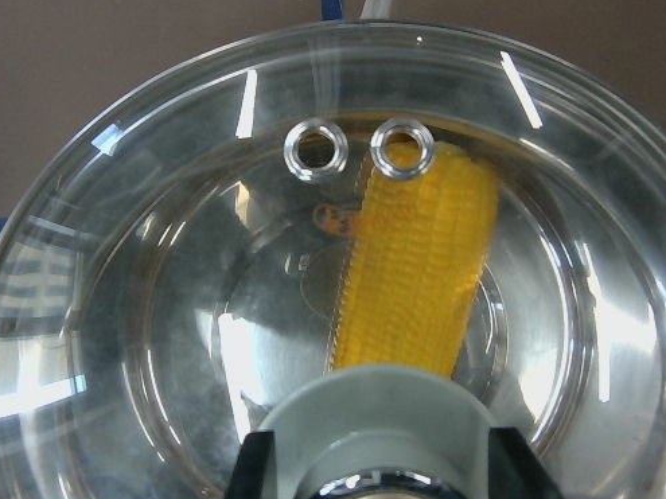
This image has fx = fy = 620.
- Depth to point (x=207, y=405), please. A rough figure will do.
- roughly 28cm
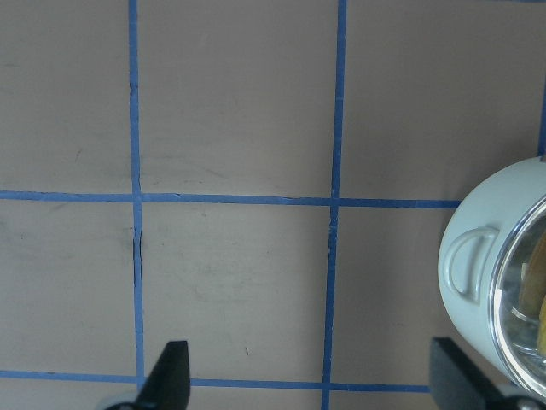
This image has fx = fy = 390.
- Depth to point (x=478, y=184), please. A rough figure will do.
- roughly 47cm
